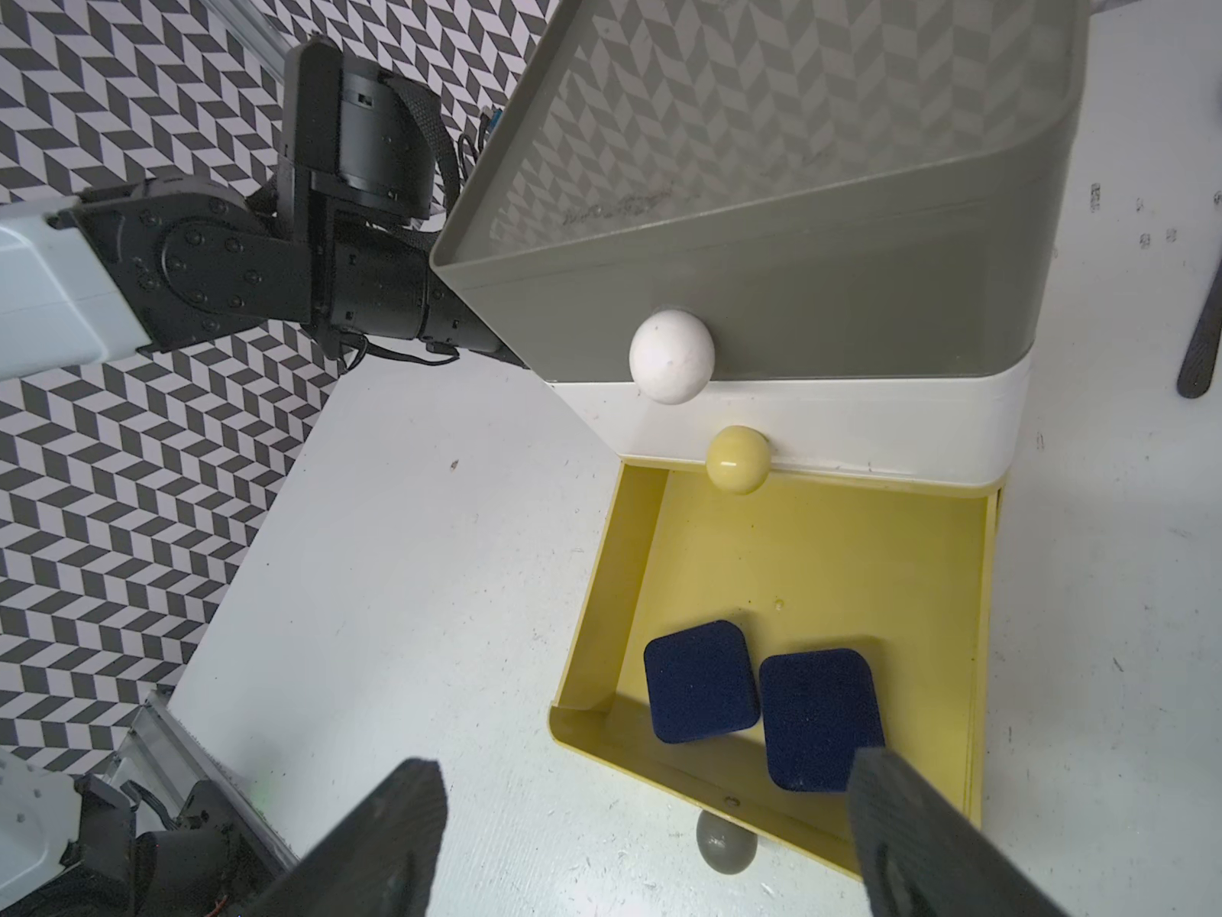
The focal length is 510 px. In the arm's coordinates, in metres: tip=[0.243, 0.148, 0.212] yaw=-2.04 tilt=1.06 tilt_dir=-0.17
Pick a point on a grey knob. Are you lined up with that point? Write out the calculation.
Grey knob: pixel (725, 842)
Going straight down, the gripper lands at: (812, 791)
Gap right in the image ≈ -0.041 m
Gap up in the image ≈ -0.019 m
Image right, in the arm's axes = (cos(yaw), sin(yaw)) = (cos(-2.04), sin(-2.04)) = (-0.452, -0.892)
Image up, in the arm's axes = (-sin(yaw), cos(yaw)) = (0.892, -0.452)
Move = gap right × image right + gap up × image up = -0.041 × (-0.452, -0.892) + (-0.019) × (0.892, -0.452) = (0.002, 0.045) m
New position = tip + move = (0.243, 0.148) + (0.002, 0.045) = (0.245, 0.193) m
Length of the move = √(0.002² + 0.045²) = 0.045 m
Lined up (within 0.02 m)? 0.045 ≥ 0.02, so no
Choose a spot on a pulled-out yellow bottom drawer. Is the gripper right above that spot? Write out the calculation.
Pulled-out yellow bottom drawer: pixel (827, 562)
Going straight down, the gripper lands at: (812, 791)
Gap right in the image ≈ 0.024 m
Gap up in the image ≈ 0.105 m
Image right, in the arm's axes = (cos(yaw), sin(yaw)) = (cos(-2.04), sin(-2.04)) = (-0.452, -0.892)
Image up, in the arm's axes = (-sin(yaw), cos(yaw)) = (0.892, -0.452)
Move = gap right × image right + gap up × image up = 0.024 × (-0.452, -0.892) + 0.105 × (0.892, -0.452) = (0.083, -0.069) m
New position = tip + move = (0.243, 0.148) + (0.083, -0.069) = (0.326, 0.079) m
Length of the move = √(0.083² + (-0.069)²) = 0.108 m
Lined up (within 0.02 m)? 0.108 ≥ 0.02, so no
